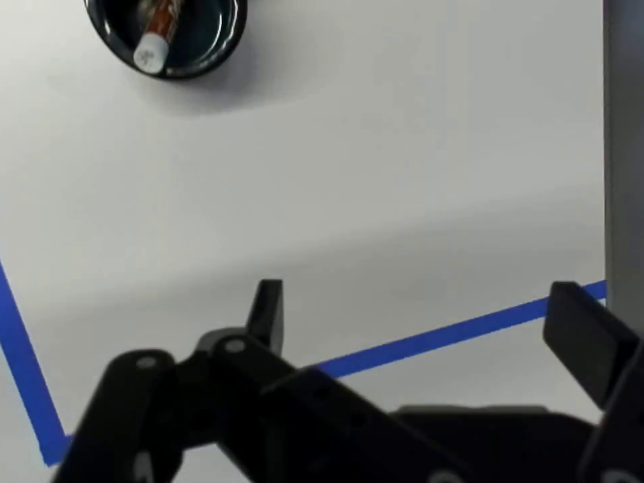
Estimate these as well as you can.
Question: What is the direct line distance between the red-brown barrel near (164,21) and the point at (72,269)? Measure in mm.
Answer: 238 mm

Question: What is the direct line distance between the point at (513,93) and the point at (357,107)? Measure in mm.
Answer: 163 mm

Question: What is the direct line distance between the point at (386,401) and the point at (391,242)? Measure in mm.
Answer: 183 mm

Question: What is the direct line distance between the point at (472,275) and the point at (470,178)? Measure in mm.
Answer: 106 mm

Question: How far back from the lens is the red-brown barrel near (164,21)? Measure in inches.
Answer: 12.3 in

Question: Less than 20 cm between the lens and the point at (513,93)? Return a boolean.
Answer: false

